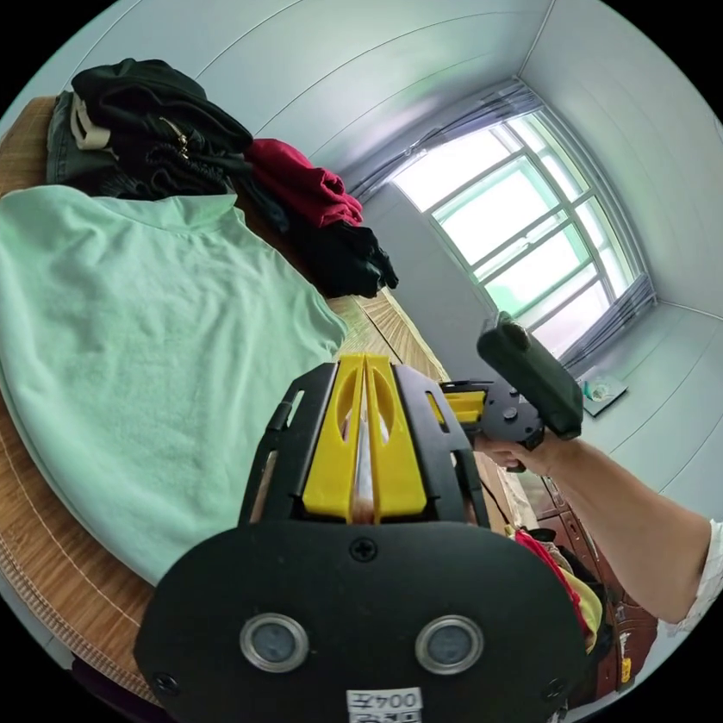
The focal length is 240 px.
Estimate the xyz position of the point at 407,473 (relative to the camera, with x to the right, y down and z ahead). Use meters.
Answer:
(0.014, 0.034, 0.068)

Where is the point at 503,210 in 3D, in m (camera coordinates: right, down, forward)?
(1.559, -1.647, 2.092)

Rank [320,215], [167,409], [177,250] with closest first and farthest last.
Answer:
[167,409] < [177,250] < [320,215]

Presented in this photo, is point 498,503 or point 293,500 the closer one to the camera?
point 293,500

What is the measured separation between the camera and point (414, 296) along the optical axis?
245.3cm

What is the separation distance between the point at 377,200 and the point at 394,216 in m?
0.26

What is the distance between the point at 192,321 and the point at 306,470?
213 millimetres

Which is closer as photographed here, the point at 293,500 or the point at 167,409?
the point at 293,500

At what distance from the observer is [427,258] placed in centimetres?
232.9

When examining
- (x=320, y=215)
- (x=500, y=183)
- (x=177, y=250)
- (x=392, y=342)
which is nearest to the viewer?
(x=177, y=250)

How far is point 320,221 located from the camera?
0.51 meters

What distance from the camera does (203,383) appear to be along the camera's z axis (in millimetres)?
184

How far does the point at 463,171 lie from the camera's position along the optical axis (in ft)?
6.71

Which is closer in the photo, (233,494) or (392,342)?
(233,494)

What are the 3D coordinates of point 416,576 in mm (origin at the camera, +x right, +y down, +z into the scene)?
(12, 47, 40)

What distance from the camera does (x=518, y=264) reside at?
2.21 m

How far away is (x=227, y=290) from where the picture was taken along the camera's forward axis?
265mm

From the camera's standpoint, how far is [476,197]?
2.12 metres

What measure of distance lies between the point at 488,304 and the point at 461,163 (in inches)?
64.18

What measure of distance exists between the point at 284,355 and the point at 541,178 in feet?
11.08

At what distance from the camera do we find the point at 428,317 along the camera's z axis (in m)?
2.49

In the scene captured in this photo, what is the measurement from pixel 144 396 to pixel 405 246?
2.59 meters

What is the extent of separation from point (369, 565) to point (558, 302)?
3253 millimetres
